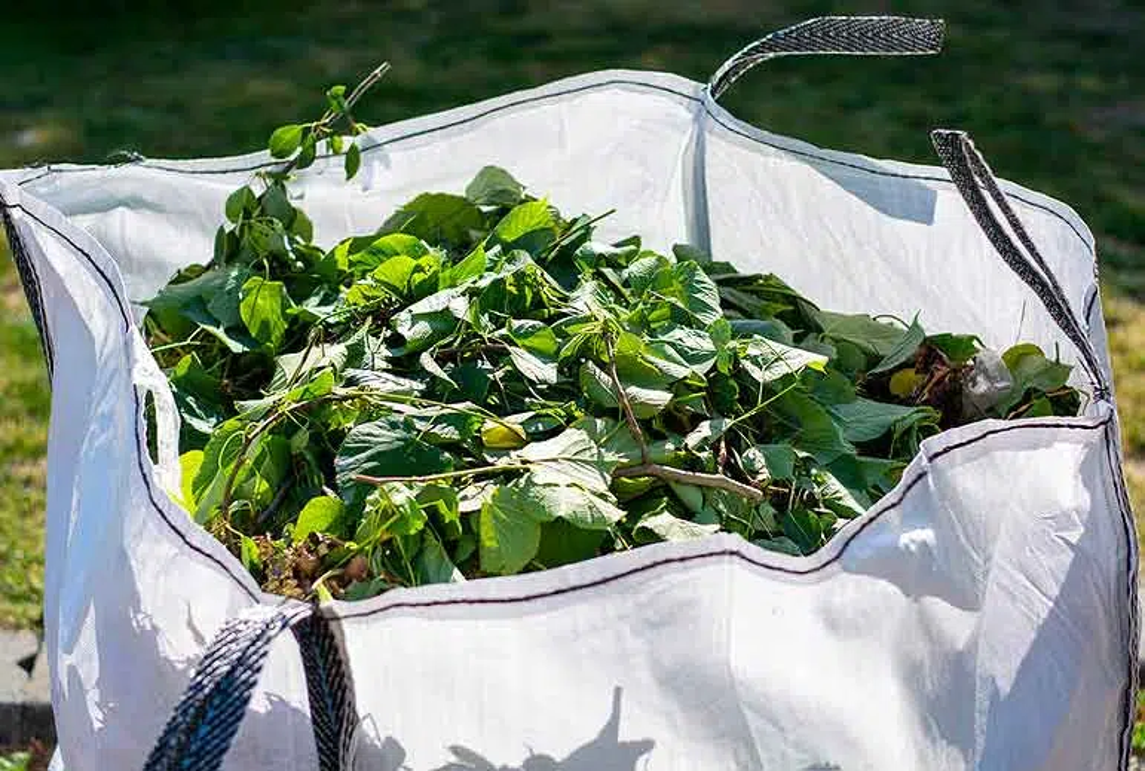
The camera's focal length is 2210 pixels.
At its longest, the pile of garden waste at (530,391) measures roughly 0.9m.
